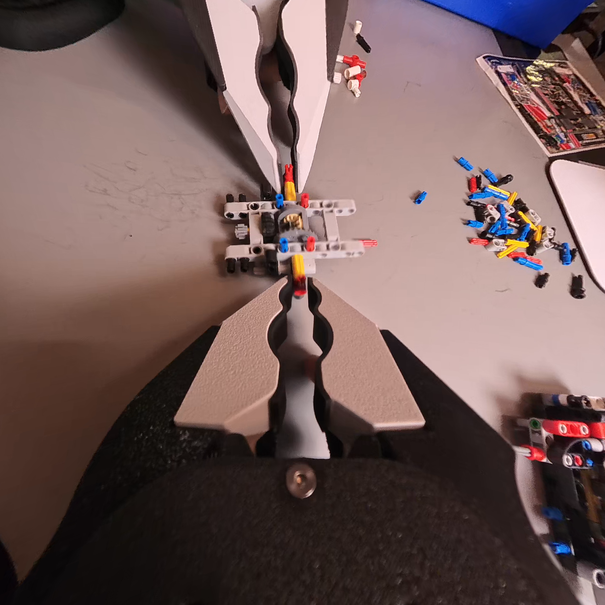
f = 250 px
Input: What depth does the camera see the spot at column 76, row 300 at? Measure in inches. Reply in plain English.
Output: 5.5 in or so.
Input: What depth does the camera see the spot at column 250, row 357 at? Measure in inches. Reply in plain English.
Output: 3.2 in or so.
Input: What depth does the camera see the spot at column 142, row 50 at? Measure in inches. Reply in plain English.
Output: 8.2 in or so.
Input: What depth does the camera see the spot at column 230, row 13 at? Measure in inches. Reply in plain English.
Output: 5.3 in or so.
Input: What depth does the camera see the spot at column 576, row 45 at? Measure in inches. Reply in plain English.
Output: 16.4 in or so.
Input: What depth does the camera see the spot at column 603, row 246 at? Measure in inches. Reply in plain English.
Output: 9.8 in or so.
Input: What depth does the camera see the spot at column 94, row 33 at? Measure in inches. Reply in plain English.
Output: It's roughly 8.0 in from the lens.
